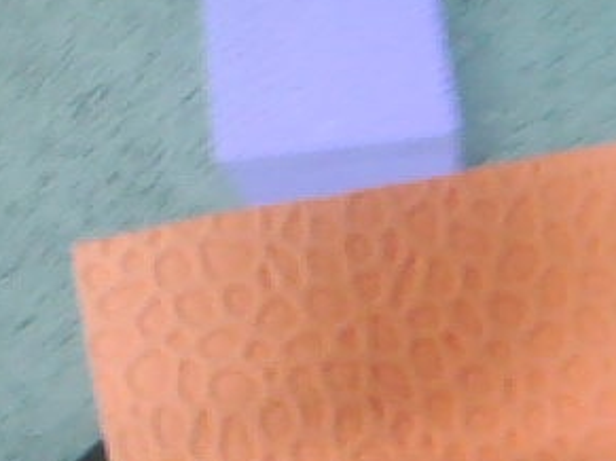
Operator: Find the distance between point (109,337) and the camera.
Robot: Close to 9.7 cm.
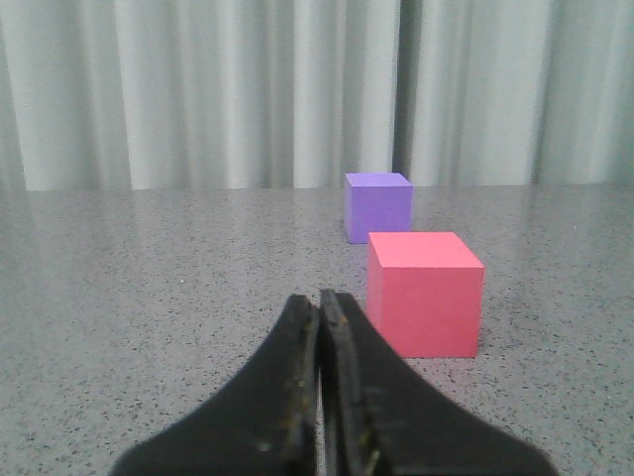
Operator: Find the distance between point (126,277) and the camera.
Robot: Close to 41.5 cm.
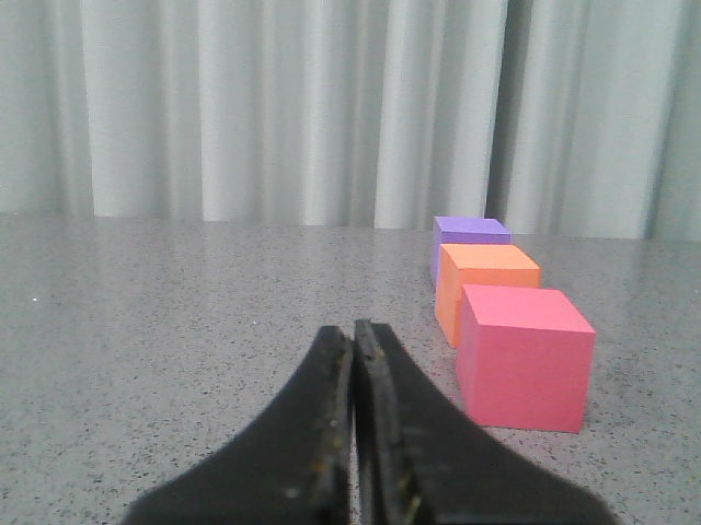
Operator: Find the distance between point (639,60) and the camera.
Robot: Close to 66.4 cm.
